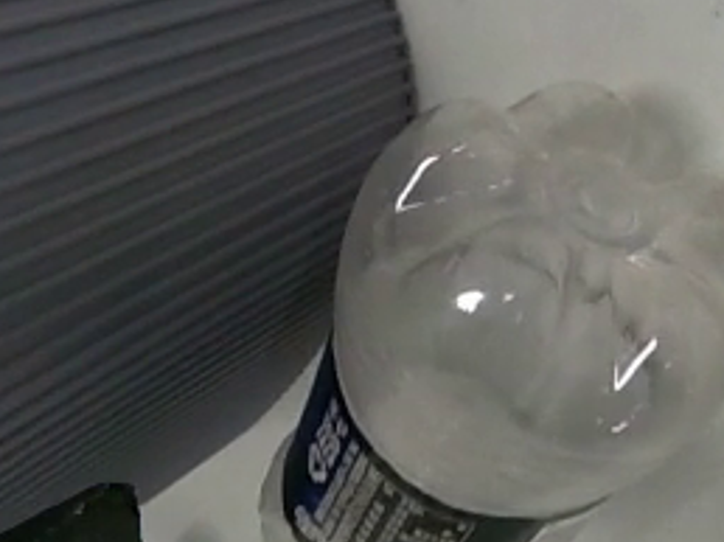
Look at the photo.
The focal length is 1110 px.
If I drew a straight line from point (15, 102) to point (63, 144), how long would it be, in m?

0.009 m

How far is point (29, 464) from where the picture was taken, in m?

0.187 m

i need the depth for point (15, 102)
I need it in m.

0.162 m

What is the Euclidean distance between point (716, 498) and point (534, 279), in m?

0.083 m

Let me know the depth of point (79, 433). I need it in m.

0.194 m

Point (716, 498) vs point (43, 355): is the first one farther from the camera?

yes

